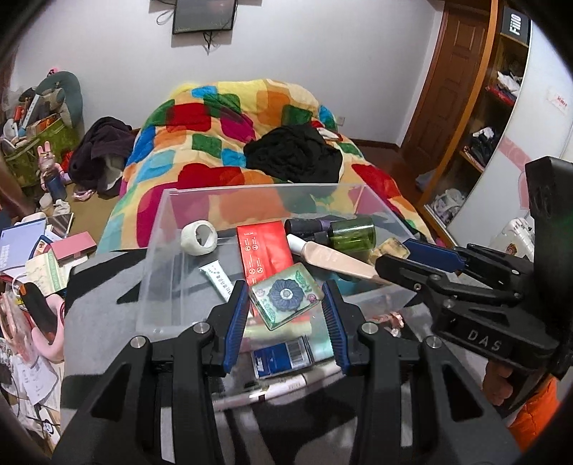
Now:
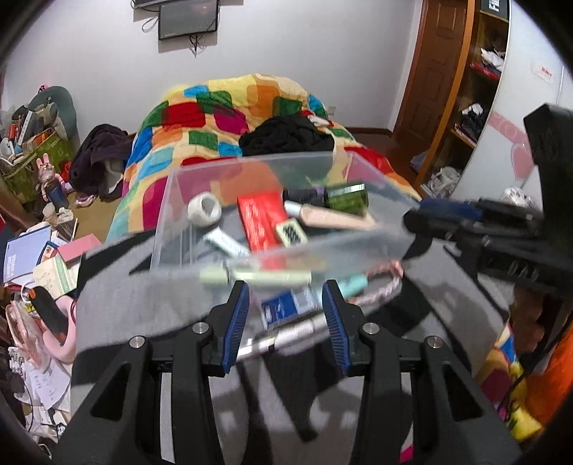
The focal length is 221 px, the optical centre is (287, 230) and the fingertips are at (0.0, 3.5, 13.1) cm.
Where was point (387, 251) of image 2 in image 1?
[390, 301]
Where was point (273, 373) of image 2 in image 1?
[260, 421]
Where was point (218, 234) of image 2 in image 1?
[212, 267]
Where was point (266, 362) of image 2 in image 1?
[255, 411]
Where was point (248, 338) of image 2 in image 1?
[239, 385]
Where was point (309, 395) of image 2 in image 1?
[296, 444]
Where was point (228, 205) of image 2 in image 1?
[226, 230]
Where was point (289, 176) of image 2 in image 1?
[293, 200]
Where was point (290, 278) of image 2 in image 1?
[285, 331]
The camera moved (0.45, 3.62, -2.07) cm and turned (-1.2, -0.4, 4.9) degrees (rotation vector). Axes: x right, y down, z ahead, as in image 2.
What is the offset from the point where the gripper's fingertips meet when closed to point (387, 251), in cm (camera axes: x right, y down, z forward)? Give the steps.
Match in image 1: (390, 301)
Lens distortion: too large to triangulate
Depth ≈ 21.1 cm
Right of the camera ≈ 10.4 cm
Down from the camera ≈ 2.2 cm
Offset = (right, down, depth) - fingertips = (10.4, 2.2, 21.1) - (0.0, 3.5, 13.1) = (10.4, -1.3, 8.0) cm
Is that point where the fingertips would close? no
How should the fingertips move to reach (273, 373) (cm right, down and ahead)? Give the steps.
Match in image 1: (260, 421)
Lens distortion: too large to triangulate
Depth ≈ 14.8 cm
Right of the camera ≈ -1.1 cm
Down from the camera ≈ 11.3 cm
Offset = (right, down, depth) - fingertips = (-1.1, 11.3, 14.8) - (0.0, 3.5, 13.1) = (-1.1, 7.8, 1.7) cm
Is that point where the fingertips would close? no
